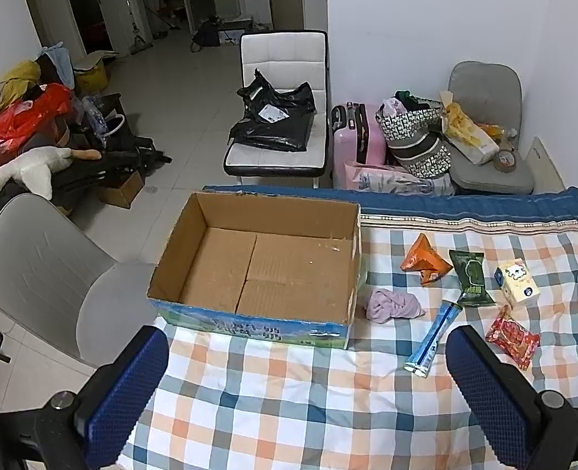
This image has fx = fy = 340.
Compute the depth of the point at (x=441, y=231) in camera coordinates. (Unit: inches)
26.8 inches
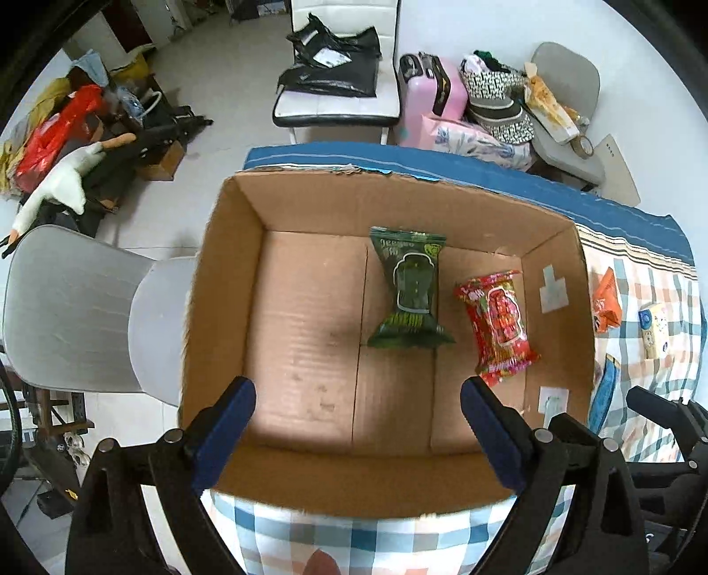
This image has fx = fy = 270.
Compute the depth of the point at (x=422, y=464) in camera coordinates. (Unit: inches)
8.9 inches
